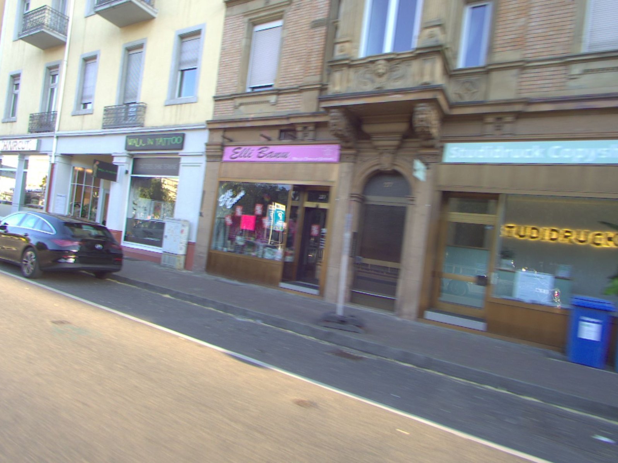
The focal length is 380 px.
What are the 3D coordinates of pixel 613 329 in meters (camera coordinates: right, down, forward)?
(5.24, 1.63, 6.67)

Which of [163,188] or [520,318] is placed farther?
[163,188]

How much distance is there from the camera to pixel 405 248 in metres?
8.58

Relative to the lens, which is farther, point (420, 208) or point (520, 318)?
point (420, 208)

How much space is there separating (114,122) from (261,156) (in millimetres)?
7223

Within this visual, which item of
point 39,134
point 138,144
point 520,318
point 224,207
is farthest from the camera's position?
point 39,134

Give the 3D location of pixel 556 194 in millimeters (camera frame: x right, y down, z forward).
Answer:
(4578, -659, 7206)

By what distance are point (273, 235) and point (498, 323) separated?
6.69 meters

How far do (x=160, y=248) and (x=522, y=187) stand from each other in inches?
424

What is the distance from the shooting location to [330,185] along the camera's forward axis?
9525mm

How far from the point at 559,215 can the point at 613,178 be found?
342cm

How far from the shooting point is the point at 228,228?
39.7 ft

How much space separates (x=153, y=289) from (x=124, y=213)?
643 centimetres

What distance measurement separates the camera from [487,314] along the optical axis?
7915 millimetres

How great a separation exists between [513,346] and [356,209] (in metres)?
4.30

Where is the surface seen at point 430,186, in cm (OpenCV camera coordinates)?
(263, -94, 835)

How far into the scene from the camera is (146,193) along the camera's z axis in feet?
54.2

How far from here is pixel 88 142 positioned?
49.7 feet

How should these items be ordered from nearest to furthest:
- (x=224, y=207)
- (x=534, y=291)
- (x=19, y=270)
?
(x=534, y=291)
(x=19, y=270)
(x=224, y=207)

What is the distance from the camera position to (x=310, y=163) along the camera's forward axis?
32.3ft

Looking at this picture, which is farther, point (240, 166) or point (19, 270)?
point (240, 166)

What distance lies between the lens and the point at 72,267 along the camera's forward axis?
784cm

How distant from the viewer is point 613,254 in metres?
9.46
